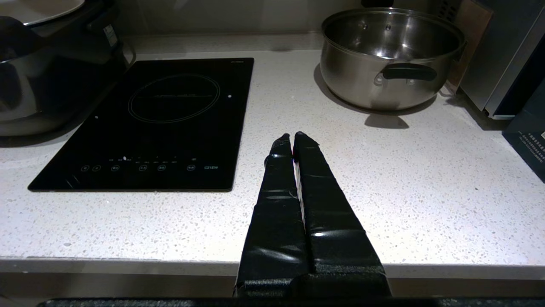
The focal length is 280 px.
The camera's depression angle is 44 degrees.
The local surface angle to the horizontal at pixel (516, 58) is 89 degrees.
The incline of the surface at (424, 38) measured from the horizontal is 68 degrees.
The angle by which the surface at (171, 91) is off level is 1 degree.
